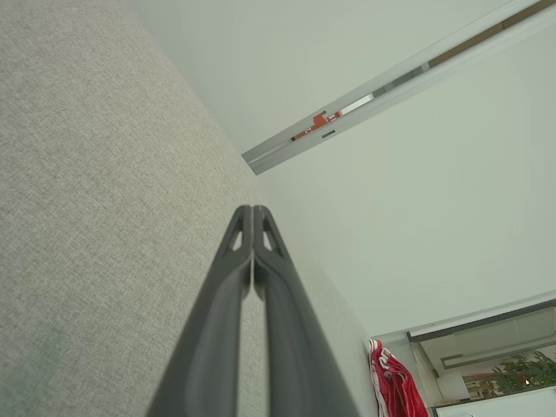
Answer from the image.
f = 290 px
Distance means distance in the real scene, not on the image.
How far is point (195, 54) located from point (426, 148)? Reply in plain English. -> Just about 63.4 centimeters.
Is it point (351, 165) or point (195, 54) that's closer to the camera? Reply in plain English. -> That's point (195, 54).
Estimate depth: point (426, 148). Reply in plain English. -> 77.5 centimeters.
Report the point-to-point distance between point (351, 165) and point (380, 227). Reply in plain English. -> I'd say 25.0 centimeters.
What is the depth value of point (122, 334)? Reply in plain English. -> That's 16.7 centimeters.
